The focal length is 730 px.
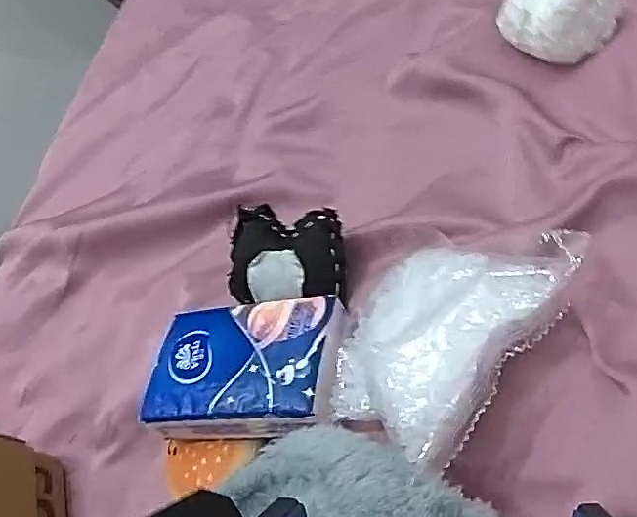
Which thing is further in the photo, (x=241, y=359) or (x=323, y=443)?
(x=241, y=359)

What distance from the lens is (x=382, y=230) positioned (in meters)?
0.282

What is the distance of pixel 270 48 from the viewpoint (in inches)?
16.34

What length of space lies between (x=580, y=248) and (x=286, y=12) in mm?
276

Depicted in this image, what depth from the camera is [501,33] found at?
28.9 centimetres

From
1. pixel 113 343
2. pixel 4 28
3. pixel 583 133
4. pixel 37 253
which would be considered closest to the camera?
pixel 583 133

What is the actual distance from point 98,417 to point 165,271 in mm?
85

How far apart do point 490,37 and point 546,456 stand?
0.183 meters

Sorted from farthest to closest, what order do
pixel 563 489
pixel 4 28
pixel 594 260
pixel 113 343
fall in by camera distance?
pixel 4 28
pixel 113 343
pixel 594 260
pixel 563 489

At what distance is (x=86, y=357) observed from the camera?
0.402 m

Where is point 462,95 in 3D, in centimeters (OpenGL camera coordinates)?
(5.8, 6.8, -29.4)

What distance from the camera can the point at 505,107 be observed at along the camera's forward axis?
0.271 meters

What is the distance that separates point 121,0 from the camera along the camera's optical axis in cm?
162.8

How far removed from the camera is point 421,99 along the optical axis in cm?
30.9

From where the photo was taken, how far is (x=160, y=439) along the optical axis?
1.069 ft

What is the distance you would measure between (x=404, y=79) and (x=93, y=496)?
254mm

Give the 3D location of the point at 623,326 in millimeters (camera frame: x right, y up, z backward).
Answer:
(87, -19, -196)

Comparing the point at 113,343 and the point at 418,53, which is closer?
the point at 418,53

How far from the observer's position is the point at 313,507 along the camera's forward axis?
0.176 metres

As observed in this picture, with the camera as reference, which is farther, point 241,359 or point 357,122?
point 357,122

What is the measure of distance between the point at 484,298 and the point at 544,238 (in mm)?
40

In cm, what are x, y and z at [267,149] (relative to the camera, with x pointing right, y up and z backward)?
(-2.6, 5.4, -36.3)

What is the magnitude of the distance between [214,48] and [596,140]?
0.287m
